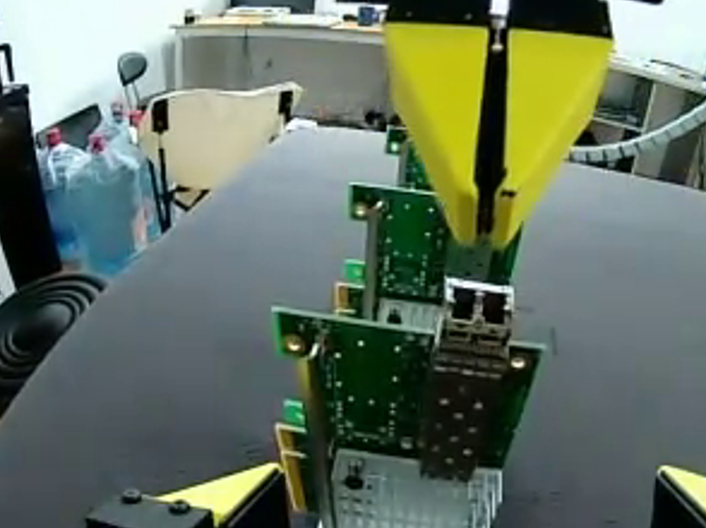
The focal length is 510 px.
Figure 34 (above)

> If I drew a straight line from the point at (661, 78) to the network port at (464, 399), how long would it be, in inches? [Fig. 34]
101.2 in
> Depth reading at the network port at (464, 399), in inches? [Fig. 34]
4.3 in
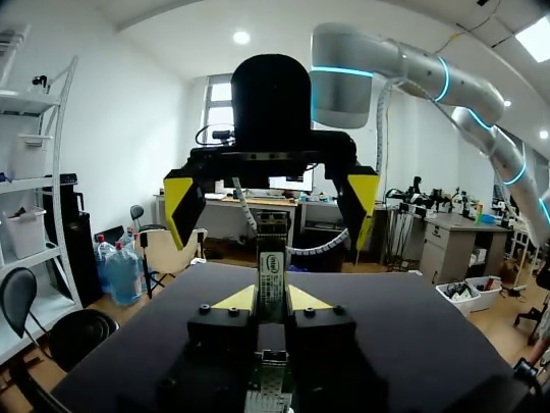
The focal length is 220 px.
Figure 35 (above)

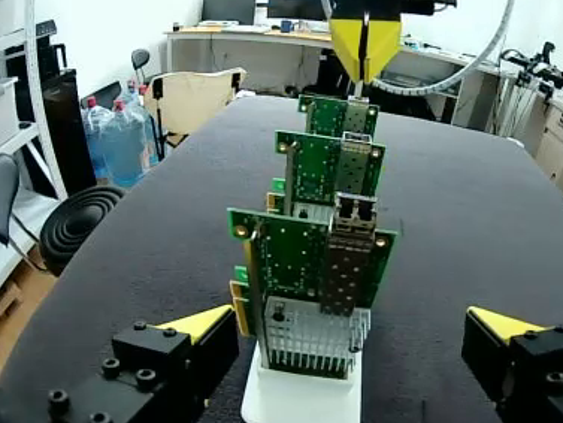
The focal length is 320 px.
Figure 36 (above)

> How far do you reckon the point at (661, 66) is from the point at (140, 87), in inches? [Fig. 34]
111.9 in
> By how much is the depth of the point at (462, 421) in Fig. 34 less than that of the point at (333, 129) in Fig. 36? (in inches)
5.2 in
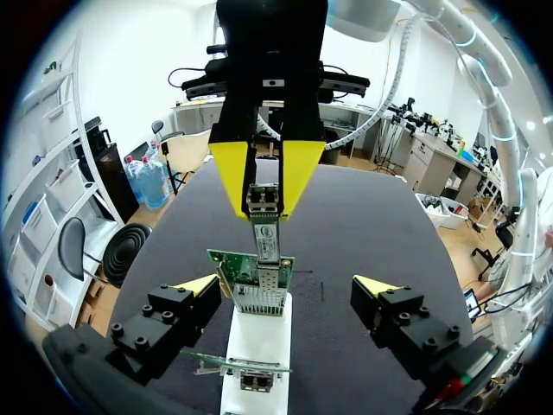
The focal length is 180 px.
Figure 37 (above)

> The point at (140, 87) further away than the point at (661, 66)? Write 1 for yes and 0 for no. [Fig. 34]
1
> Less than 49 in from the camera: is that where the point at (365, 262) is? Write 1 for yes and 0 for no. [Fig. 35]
0
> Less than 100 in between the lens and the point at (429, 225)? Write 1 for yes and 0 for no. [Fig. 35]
1
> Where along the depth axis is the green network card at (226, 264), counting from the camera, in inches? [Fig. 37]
5.3 in
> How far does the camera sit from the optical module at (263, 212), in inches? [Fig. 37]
4.0 in
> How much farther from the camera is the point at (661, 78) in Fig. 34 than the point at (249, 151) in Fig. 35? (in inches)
72.3 in
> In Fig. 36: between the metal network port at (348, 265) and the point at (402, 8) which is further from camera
The point at (402, 8)
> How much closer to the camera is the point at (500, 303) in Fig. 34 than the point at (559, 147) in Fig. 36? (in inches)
47.8 in
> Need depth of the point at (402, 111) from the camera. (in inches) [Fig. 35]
96.7 in
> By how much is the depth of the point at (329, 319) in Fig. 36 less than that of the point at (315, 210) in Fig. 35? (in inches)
104.6 in
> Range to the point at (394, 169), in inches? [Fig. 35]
102.7 in
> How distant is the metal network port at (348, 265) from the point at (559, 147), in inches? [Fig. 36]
82.2 in
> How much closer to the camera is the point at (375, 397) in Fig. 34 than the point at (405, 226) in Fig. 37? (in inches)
9.5 in
